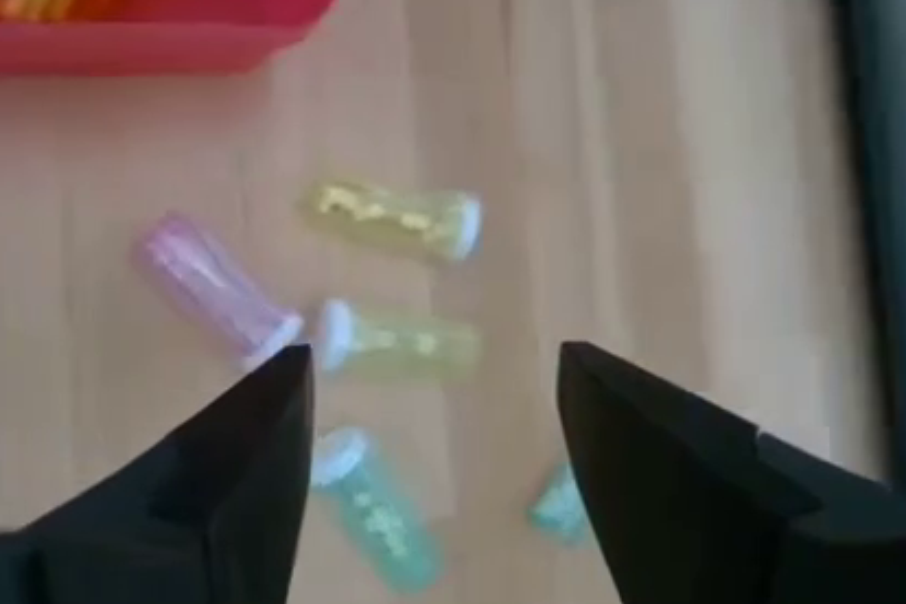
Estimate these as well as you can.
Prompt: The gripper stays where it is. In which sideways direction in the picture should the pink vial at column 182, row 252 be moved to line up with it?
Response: right

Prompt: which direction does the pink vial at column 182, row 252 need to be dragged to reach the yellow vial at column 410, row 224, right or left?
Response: right

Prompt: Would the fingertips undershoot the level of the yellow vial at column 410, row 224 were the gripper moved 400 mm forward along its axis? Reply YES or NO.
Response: NO

